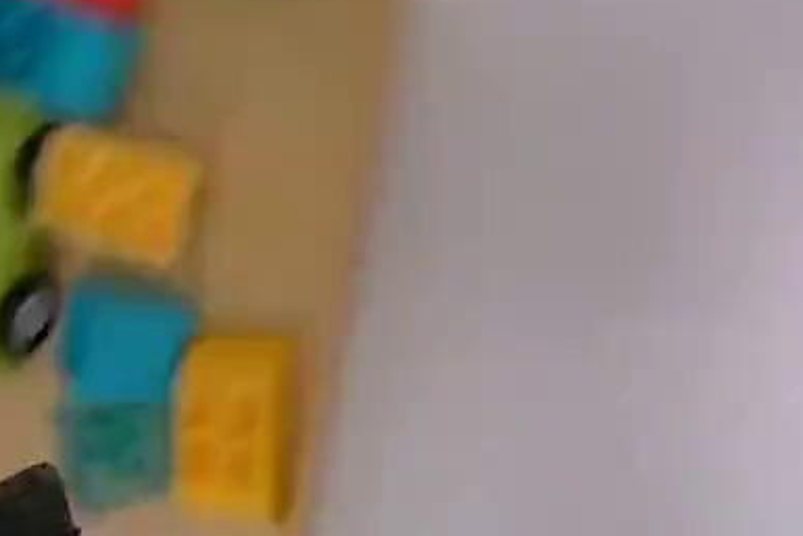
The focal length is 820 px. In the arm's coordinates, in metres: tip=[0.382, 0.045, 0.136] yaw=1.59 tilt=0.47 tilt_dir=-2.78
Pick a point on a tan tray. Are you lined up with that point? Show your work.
Tan tray: pixel (324, 76)
Going straight down, the gripper lands at: (557, 309)
Offset right in the image ≈ -0.074 m
Offset up in the image ≈ 0.075 m
Image right, in the arm's axes = (cos(yaw), sin(yaw)) = (cos(1.59), sin(1.59)) = (-0.019, 1.000)
Image up, in the arm's axes = (-sin(yaw), cos(yaw)) = (-1.000, -0.019)
Move = offset right × image right + offset up × image up = -0.074 × (-0.019, 1.000) + 0.075 × (-1.000, -0.019) = (-0.074, -0.075) m
New position = tip + move = (0.382, 0.045) + (-0.074, -0.075) = (0.308, -0.030) m
Length of the move = √((-0.074)² + (-0.075)²) = 0.105 m
Lined up (within 0.02 m)? 0.105 ≥ 0.02, so no
